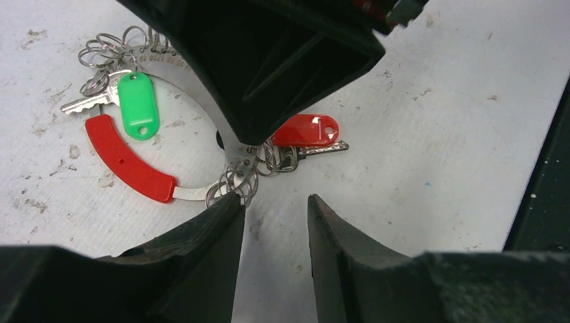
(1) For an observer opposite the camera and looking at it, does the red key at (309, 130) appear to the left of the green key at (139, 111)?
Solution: yes
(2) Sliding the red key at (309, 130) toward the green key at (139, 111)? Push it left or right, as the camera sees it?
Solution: left
